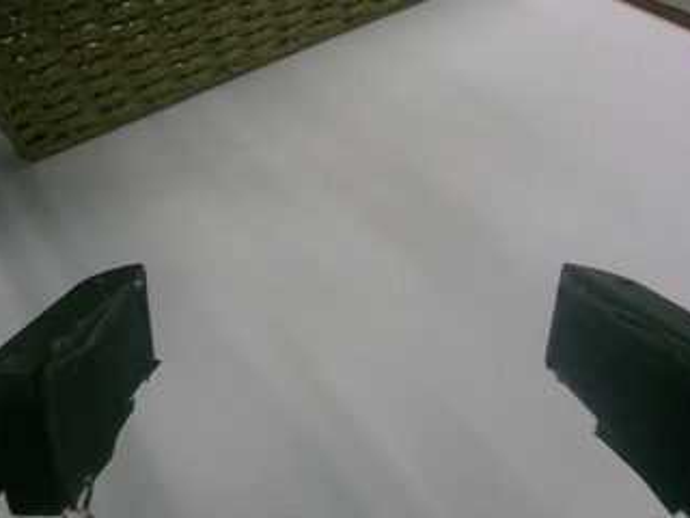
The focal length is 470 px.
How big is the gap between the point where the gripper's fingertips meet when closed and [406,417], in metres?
0.099

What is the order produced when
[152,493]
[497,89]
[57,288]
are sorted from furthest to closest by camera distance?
[497,89] > [57,288] > [152,493]

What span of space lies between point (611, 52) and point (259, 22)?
0.238m

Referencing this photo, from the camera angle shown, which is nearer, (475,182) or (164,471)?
(164,471)

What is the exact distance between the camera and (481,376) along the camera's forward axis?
20.0cm

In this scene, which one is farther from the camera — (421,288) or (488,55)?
(488,55)

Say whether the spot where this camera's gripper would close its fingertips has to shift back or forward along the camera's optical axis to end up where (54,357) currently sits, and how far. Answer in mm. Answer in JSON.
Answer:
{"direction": "back", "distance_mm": 52}

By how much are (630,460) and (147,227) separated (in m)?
0.230

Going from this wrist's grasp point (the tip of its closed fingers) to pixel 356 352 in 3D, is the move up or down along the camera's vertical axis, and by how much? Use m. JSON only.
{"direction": "down", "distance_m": 0.034}

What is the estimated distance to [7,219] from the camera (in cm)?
24.6

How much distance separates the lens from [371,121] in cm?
29.2

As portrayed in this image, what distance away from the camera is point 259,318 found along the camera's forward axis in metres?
0.214

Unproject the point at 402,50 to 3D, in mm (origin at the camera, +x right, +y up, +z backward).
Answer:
(40, 147, -333)

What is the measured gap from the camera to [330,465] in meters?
0.179

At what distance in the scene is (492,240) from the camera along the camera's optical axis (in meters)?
0.241

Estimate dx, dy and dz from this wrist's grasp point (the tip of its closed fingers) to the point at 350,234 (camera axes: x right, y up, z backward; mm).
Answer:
(2, 19, -129)

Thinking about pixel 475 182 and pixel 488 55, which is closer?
pixel 475 182

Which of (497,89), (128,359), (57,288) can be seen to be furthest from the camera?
(497,89)

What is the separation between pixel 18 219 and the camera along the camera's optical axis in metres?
0.246

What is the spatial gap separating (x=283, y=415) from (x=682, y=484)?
144 mm

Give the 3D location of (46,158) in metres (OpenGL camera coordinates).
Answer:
(-0.183, 0.061, -0.272)

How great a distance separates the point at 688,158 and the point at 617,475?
188 mm

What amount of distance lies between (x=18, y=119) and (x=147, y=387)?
174 mm

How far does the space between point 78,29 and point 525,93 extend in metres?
0.265

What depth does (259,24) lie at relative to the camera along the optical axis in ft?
0.979

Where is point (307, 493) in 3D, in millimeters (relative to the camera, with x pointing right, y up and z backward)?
(-14, -87, -173)

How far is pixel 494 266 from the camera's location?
23.3 cm
